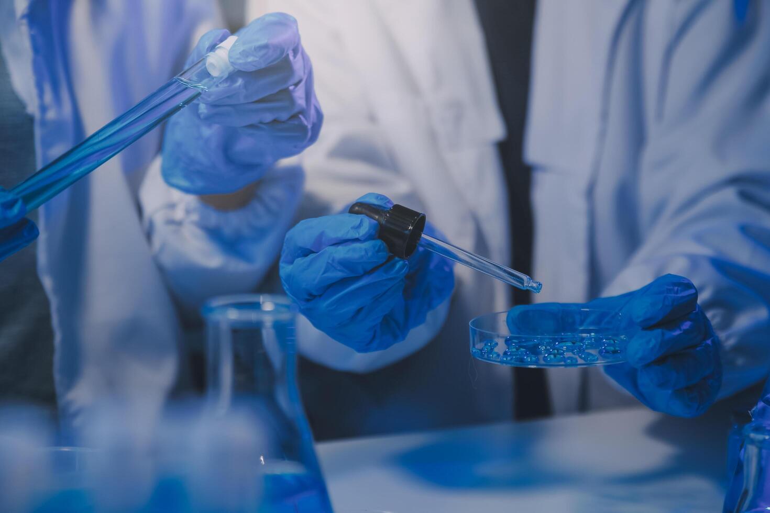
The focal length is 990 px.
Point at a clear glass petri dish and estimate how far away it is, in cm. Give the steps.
Position in the image: (550, 338)
Edge pixels: (471, 338), (627, 337)
Span in the image = sqrt((627 - 471)^2 + (338 - 337)^2) = 156 px
True span ≈ 8.8 cm
Distance = focal length * true span / span in the image = 990 * 8.8 / 156 = 55.8 cm
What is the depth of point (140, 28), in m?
0.70
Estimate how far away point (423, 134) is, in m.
0.76
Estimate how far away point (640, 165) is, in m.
0.80
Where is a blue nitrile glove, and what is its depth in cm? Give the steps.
Position in the image: (655, 344)
Edge pixels: (515, 307), (722, 376)
Span in the image = sqrt((722 - 515)^2 + (376 - 307)^2) = 218 px
True span ≈ 13.0 cm
Distance = focal length * true span / span in the image = 990 * 13.0 / 218 = 59.0 cm
